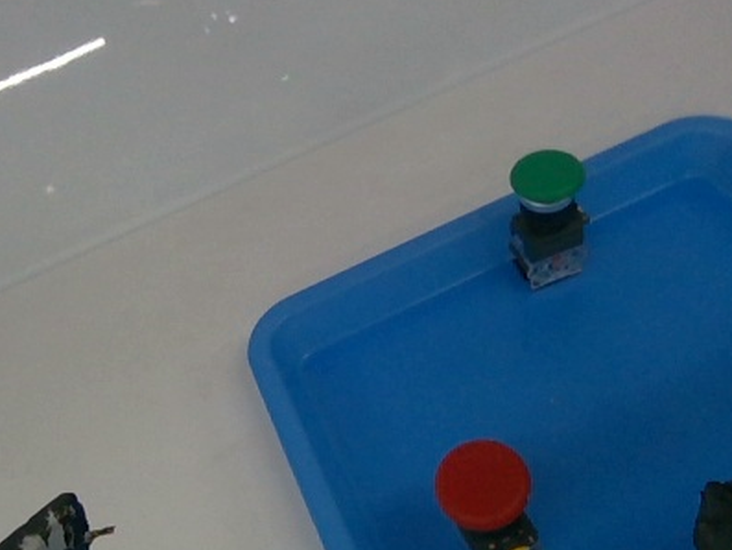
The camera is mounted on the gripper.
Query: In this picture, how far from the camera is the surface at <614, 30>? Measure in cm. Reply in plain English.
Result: The camera is separated from the surface at <614, 30> by 60.4 cm.
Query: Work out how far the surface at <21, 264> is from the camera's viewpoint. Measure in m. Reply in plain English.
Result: From where the picture was taken, the surface at <21, 264> is about 0.557 m away.
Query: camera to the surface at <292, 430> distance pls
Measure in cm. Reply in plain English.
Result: The surface at <292, 430> sits 37.5 cm from the camera.
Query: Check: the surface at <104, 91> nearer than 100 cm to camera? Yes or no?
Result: yes
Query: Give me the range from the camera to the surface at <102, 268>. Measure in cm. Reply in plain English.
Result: Along the camera's viewing axis, the surface at <102, 268> is 54.3 cm out.
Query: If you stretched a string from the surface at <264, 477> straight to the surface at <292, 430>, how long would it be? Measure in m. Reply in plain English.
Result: In the real scene, the surface at <264, 477> and the surface at <292, 430> are separated by 0.041 m, point to point.
